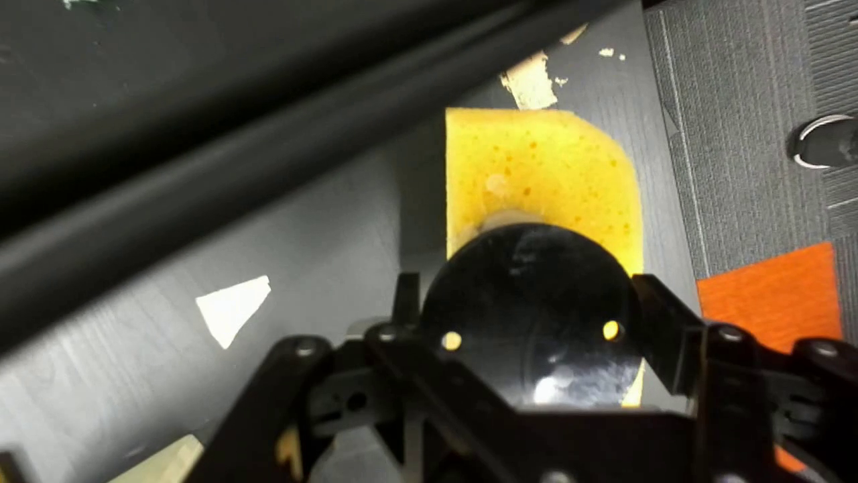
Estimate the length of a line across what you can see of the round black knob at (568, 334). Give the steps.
True size: about 6.4 cm
Edge pixels: (457, 251), (631, 382)
Apparent size = sqrt((631 - 457)^2 + (382 - 251)^2) = 218 px
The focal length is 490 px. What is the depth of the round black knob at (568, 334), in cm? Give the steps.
Distance from the camera = focal length * true size / apparent size = 490 * 6.4 / 218 = 14.4 cm
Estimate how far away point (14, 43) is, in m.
0.280
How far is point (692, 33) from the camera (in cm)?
103.7
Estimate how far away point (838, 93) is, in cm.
108.6
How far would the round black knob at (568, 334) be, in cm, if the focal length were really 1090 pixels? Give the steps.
Distance from the camera = focal length * true size / apparent size = 1090 * 6.4 / 218 = 32.0 cm
